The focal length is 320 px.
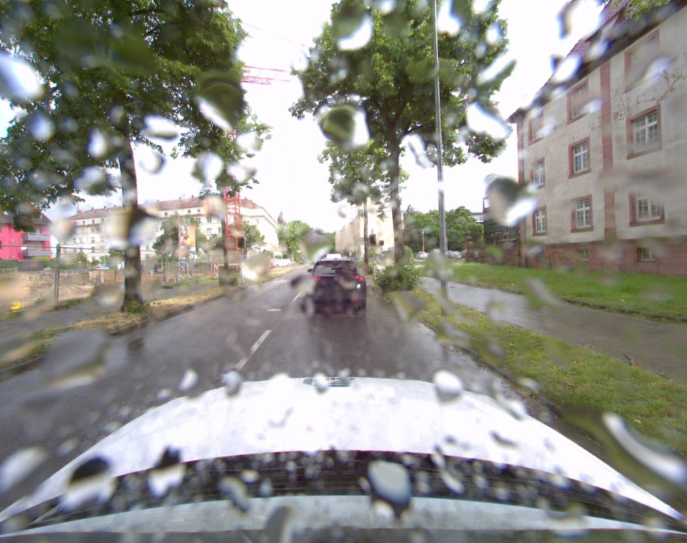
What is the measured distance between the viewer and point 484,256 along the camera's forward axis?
3176 cm

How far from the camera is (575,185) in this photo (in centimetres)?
2008

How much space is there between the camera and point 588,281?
11477mm

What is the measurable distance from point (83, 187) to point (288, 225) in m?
71.7

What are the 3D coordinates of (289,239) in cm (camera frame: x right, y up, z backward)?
(-1363, 797, -7837)

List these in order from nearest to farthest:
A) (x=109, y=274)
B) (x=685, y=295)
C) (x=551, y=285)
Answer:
(x=685, y=295) → (x=551, y=285) → (x=109, y=274)

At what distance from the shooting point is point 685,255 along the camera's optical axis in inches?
569

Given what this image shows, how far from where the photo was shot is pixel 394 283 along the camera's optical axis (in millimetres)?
13137

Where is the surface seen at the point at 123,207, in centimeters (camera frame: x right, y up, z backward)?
(-626, 178, -858)

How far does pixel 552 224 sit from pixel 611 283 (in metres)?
13.0

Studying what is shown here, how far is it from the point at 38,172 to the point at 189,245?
64.8 feet

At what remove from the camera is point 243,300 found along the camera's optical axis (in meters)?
12.4

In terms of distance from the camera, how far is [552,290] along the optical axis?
10024 mm

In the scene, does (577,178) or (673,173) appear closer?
(673,173)

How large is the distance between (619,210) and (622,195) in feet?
2.39

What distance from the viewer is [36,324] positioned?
7470 mm

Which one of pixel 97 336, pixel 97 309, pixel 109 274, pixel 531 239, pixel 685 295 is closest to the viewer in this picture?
pixel 97 336

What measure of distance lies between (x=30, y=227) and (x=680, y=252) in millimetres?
23033

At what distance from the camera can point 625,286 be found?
32.2 feet

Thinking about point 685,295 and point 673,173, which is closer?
point 685,295

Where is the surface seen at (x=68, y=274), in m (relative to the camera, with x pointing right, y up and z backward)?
(-46.82, -0.60, -51.47)

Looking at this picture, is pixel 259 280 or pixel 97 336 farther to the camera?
pixel 259 280

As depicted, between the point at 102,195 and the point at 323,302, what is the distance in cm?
799
